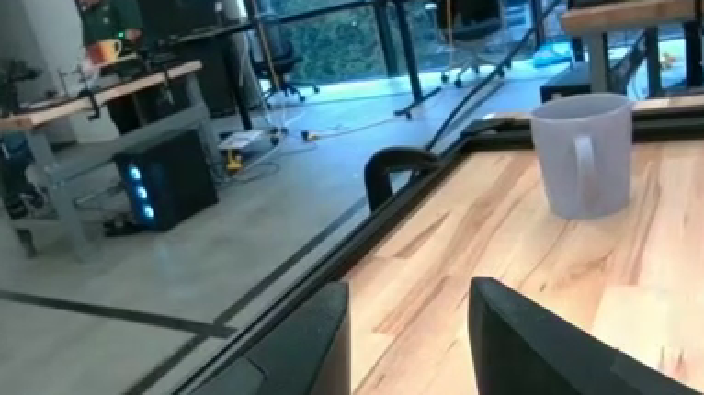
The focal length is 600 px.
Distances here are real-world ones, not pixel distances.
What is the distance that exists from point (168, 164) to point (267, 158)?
115.5cm

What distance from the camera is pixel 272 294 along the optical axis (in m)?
2.419

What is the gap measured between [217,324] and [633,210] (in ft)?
6.441

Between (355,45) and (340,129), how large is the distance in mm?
989

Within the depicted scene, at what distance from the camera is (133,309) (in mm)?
2598

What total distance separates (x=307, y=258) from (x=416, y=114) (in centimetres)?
217.1

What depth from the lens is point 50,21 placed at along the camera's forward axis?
16.363 ft

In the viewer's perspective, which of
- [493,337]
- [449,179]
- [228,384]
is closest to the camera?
[228,384]

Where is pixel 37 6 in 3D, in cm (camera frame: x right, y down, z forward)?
(-263.2, -160.0, 495.6)

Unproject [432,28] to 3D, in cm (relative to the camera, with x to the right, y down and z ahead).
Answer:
(64.4, -134.8, 475.7)

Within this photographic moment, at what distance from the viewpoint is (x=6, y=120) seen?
2.991 metres

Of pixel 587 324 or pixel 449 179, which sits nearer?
pixel 587 324

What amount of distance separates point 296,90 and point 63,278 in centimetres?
299.5

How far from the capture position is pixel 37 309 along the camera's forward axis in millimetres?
2850

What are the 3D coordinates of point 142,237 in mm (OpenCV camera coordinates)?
(-1239, 239, 3510)

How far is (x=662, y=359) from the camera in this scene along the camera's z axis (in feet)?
1.178

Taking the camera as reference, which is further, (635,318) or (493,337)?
(635,318)

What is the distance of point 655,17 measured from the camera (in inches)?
59.61

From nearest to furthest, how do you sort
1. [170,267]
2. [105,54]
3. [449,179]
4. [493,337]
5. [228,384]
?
[228,384]
[493,337]
[449,179]
[170,267]
[105,54]

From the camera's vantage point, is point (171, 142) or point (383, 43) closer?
point (171, 142)

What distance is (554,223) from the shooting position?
22.30 inches

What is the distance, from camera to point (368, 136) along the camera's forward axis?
444.3cm

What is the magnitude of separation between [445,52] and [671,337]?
182.09 inches
